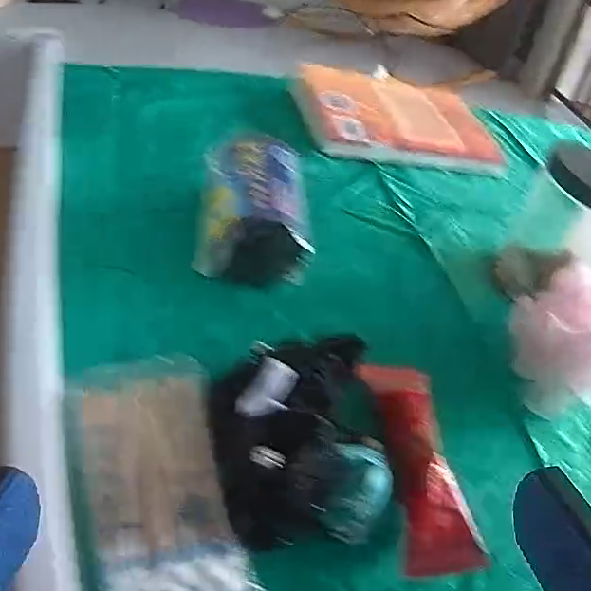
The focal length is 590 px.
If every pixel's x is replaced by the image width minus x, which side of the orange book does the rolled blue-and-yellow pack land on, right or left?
right

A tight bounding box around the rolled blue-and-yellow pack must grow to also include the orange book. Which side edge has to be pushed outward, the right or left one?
right

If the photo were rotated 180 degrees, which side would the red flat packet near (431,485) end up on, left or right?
left

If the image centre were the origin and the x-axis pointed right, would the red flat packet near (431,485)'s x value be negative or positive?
positive

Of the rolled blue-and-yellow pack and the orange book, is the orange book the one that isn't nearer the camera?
yes

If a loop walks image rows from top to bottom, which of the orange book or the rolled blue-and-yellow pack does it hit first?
the orange book

